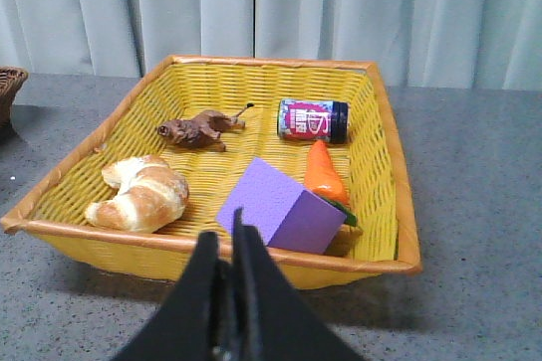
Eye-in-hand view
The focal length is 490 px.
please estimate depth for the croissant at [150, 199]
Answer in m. 0.407 m
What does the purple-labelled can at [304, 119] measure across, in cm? 4.3 cm
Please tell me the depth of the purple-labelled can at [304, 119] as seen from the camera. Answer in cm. 55.4 cm
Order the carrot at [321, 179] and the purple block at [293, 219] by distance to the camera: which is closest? the purple block
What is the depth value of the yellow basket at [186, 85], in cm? 66.9 cm
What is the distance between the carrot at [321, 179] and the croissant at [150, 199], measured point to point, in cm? 15.1 cm
